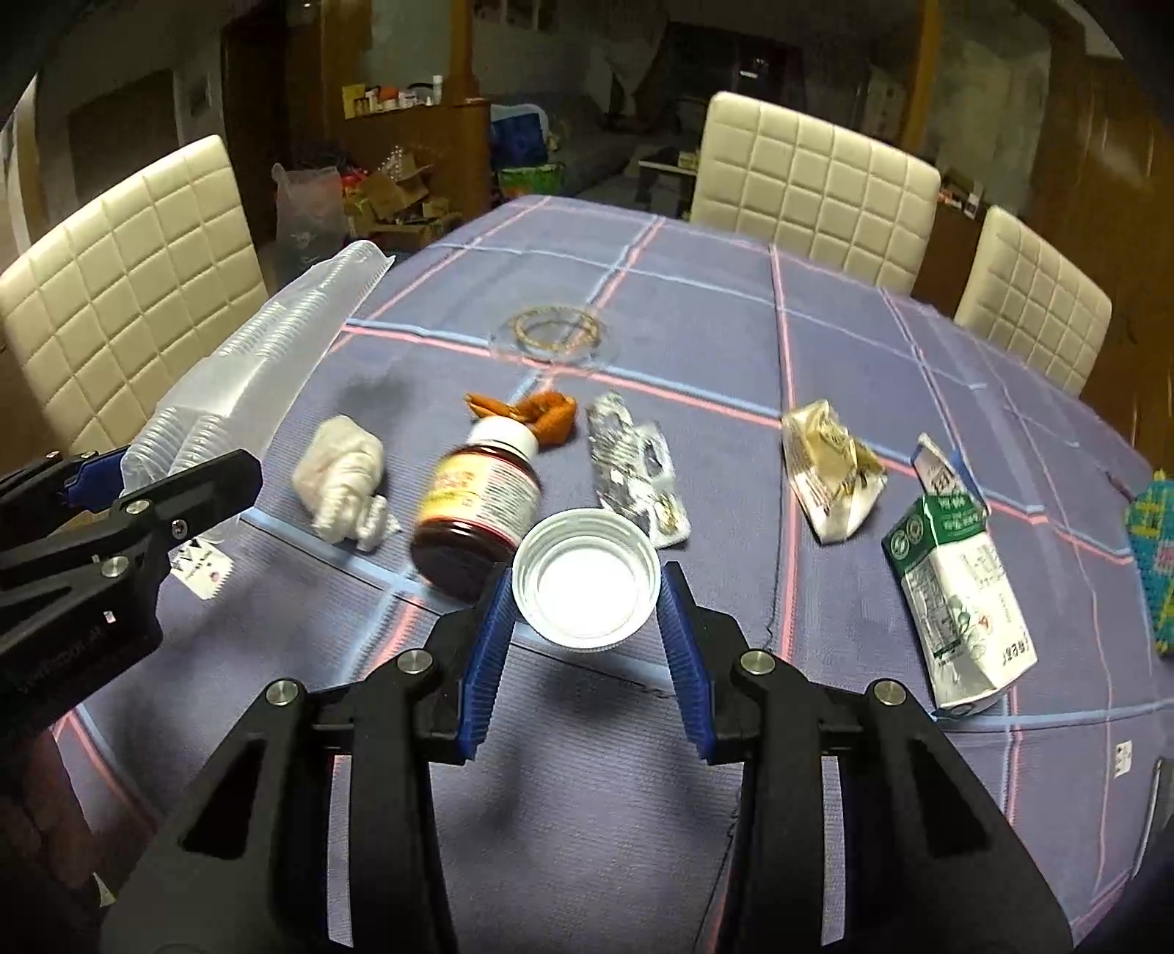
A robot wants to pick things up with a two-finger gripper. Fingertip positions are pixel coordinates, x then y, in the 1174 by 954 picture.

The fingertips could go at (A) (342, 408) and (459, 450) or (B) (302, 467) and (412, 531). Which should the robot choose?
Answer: B

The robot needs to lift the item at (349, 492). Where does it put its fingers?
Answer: [[291, 530], [414, 462]]

